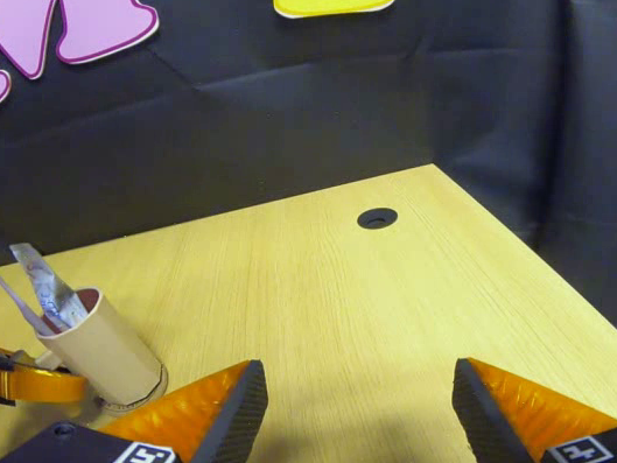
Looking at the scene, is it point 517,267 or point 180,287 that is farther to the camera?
point 180,287

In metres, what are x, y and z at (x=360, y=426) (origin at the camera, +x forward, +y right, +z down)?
(0.229, 0.033, 0.156)

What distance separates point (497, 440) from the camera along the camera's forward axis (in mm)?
84

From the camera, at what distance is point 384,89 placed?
1.593 feet

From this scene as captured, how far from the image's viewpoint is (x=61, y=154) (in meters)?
0.487

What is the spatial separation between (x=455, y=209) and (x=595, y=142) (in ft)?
0.832

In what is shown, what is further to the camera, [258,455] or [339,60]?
[339,60]

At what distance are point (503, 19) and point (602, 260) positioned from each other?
1.490 feet

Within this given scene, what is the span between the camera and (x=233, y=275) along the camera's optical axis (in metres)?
0.440

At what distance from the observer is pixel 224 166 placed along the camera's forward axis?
21.51 inches

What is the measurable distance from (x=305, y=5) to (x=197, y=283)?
0.418 m

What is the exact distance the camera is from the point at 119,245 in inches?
23.39

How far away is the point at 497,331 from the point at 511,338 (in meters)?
0.014

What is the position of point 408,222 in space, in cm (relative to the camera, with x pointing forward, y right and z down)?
(44.6, 12.2, -1.2)

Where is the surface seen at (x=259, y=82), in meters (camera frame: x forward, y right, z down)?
(0.464, -0.069, -0.225)

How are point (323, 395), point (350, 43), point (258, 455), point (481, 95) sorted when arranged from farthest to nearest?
point (481, 95), point (350, 43), point (323, 395), point (258, 455)

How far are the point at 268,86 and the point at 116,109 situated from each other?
8.78 inches

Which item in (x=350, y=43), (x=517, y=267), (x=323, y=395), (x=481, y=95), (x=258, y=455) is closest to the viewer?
(x=258, y=455)

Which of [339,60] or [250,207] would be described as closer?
[339,60]

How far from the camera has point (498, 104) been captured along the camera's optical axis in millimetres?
495

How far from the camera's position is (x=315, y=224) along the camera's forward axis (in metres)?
0.502

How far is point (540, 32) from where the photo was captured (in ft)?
1.318

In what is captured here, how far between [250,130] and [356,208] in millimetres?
196
